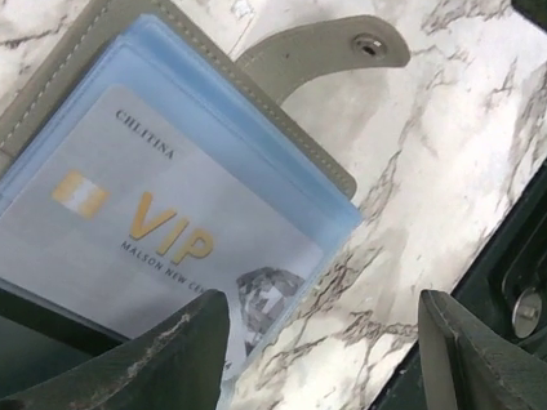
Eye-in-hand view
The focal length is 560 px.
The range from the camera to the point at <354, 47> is two hundred eight millimetres.
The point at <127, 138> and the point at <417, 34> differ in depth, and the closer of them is the point at <127, 138>.
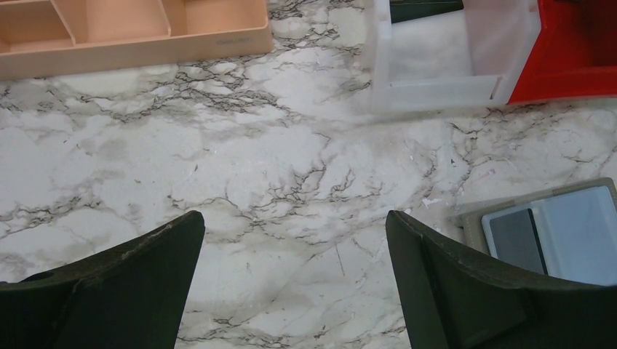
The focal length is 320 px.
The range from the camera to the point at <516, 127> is three hundred two millimetres.
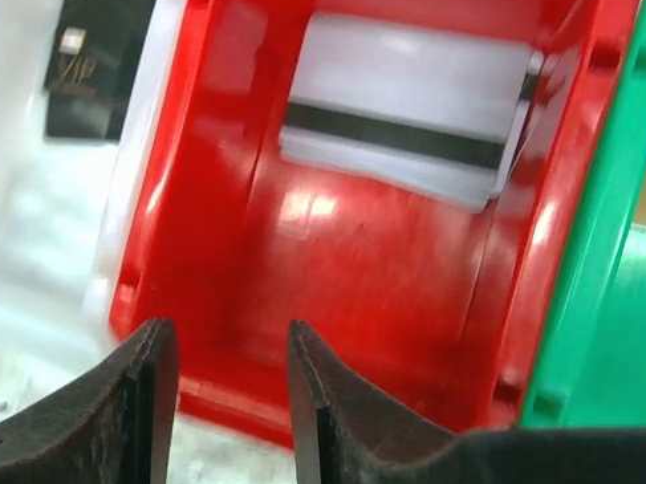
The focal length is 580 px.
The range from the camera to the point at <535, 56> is two hundred twenty-two millimetres.
